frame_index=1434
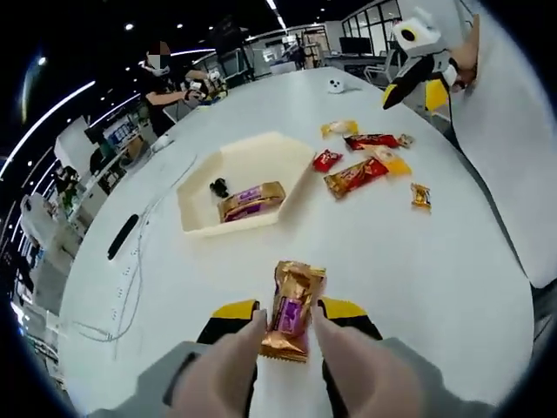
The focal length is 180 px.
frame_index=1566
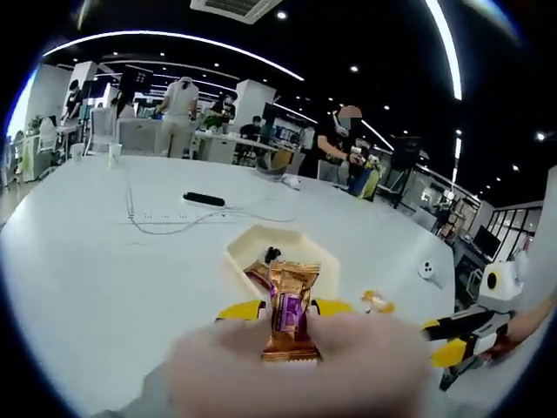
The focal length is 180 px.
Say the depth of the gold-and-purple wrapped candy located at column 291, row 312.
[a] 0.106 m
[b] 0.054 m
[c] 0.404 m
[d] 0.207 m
a
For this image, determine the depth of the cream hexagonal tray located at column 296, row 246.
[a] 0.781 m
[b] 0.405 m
b
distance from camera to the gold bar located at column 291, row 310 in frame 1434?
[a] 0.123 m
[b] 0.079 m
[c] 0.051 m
a
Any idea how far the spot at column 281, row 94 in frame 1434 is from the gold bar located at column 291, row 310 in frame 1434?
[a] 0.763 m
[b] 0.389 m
a
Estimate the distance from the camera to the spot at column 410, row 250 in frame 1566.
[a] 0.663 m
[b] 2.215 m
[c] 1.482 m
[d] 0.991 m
a
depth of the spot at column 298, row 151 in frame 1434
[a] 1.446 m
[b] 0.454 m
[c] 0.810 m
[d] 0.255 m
d
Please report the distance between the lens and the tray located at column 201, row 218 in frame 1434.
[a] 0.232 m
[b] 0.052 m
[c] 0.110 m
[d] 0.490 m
a
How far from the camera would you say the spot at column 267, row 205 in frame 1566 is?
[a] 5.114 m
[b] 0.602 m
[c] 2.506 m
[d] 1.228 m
b
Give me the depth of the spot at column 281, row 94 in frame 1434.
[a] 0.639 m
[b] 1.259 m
a
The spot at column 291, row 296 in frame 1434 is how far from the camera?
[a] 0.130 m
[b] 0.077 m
a
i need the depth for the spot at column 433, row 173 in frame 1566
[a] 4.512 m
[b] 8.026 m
a
